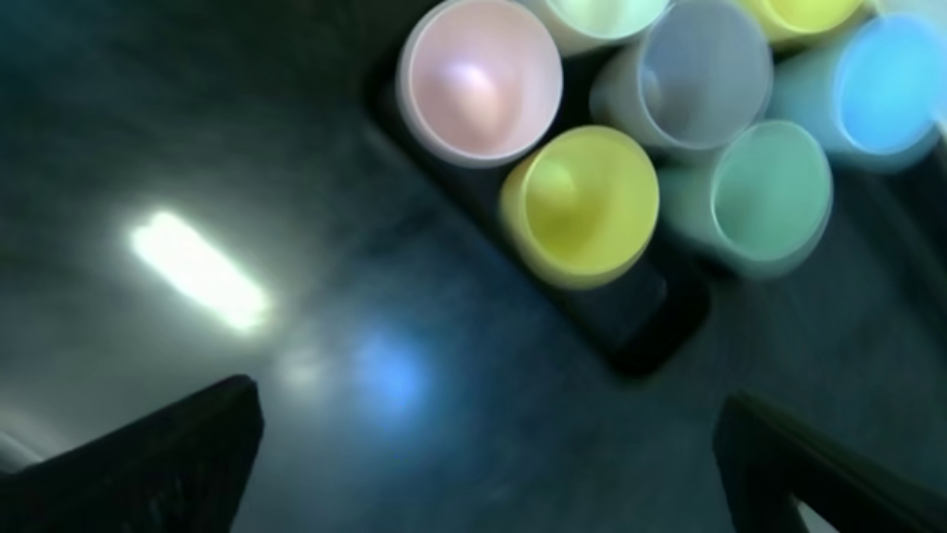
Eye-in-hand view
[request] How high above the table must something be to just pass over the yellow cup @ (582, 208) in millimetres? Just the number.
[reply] 93
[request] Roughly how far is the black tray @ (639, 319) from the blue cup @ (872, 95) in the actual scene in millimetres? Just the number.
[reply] 193
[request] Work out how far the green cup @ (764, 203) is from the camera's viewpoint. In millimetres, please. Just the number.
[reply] 291
